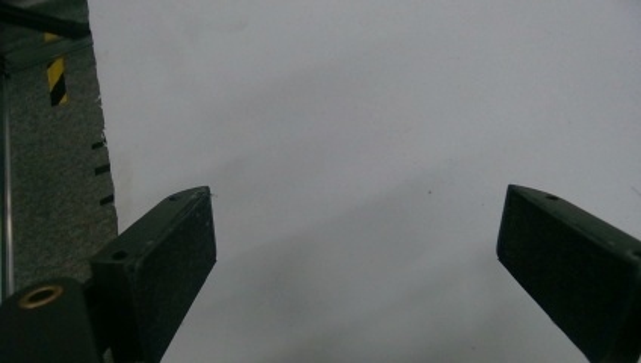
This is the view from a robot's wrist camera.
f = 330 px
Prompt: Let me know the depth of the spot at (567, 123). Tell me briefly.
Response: Around 141 mm.

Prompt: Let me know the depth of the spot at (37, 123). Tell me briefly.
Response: Around 898 mm.

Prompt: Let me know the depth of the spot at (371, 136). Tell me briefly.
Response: Around 151 mm.

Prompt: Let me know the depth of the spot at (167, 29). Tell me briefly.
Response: Around 196 mm.

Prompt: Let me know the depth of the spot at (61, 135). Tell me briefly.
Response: Around 870 mm.

